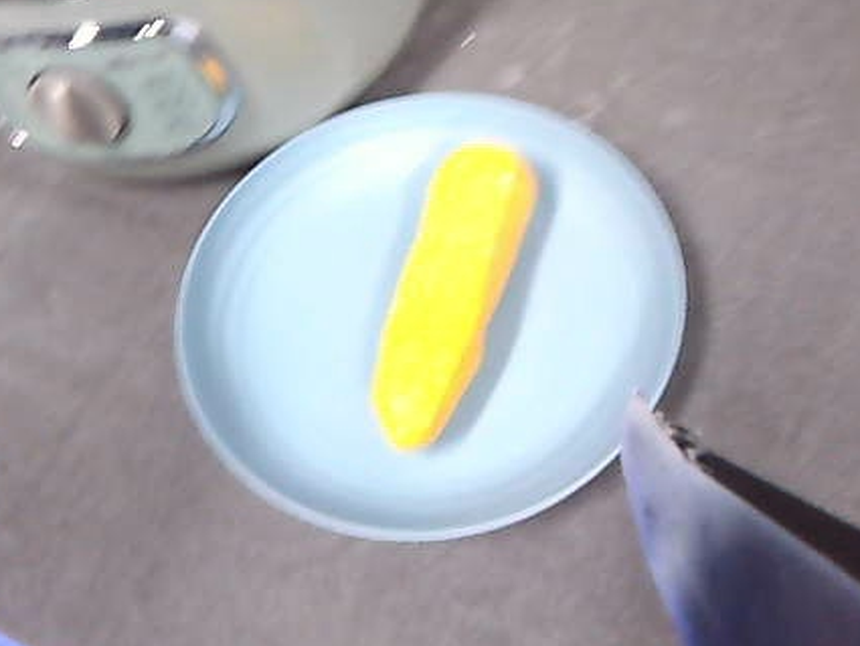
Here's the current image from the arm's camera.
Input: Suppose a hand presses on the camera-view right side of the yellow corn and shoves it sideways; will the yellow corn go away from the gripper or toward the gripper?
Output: Toward the gripper.
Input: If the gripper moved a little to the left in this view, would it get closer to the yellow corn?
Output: No.
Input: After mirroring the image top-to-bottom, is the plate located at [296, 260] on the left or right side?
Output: Left.
